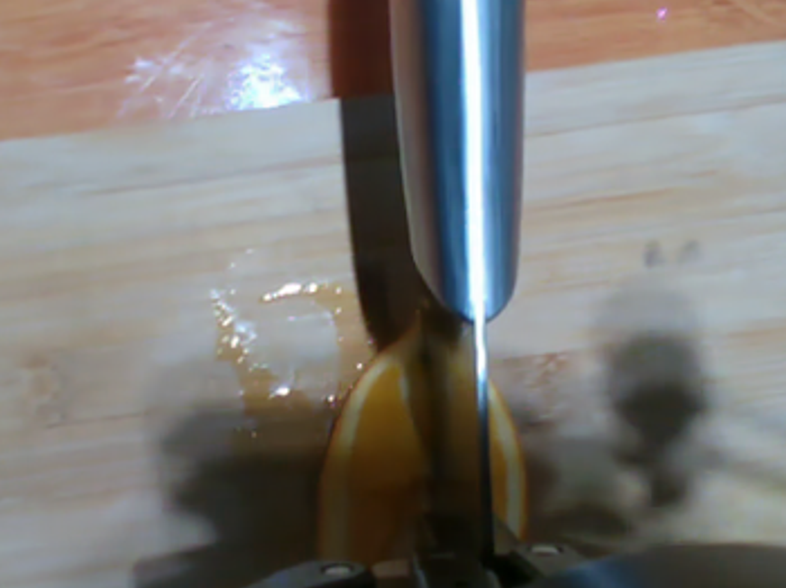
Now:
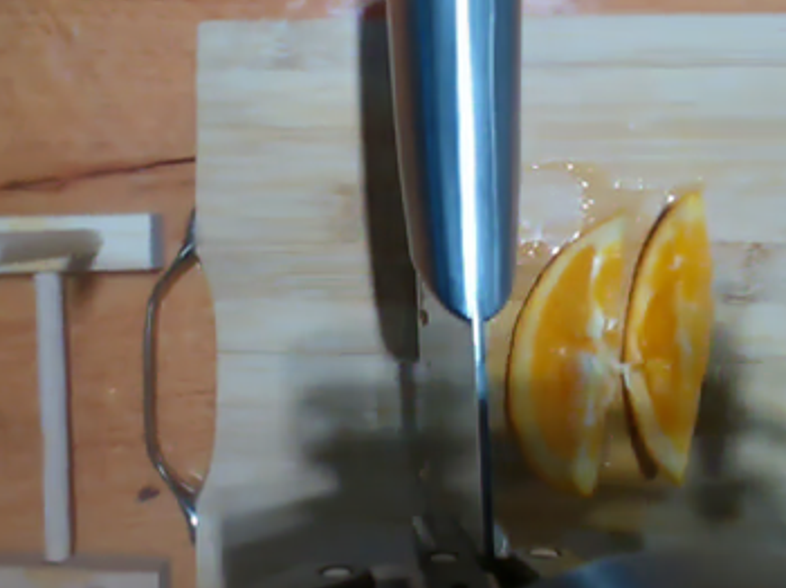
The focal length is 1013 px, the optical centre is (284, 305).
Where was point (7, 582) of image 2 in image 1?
out of view
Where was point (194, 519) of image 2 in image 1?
out of view
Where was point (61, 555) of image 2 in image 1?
out of view
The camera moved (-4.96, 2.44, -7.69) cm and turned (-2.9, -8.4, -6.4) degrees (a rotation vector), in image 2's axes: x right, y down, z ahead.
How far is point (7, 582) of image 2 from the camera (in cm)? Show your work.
In image 1: out of view, so can't triangulate
Estimated depth ≈ 36.3 cm
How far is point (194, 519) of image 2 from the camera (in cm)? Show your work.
In image 1: out of view, so can't triangulate
Estimated depth ≈ 36.6 cm
